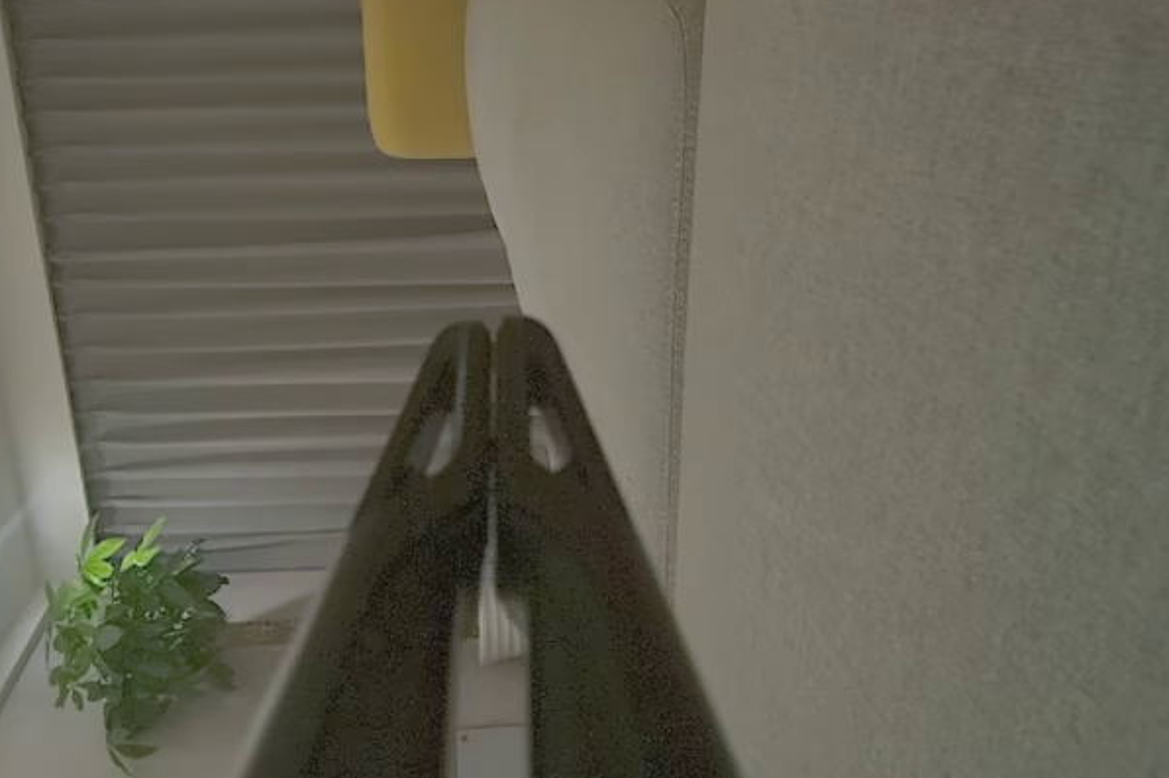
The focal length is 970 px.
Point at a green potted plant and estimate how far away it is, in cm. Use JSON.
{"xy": [134, 635], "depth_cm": 358.8}
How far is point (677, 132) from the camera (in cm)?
61.9
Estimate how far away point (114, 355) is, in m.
4.192
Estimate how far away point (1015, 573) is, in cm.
18.8
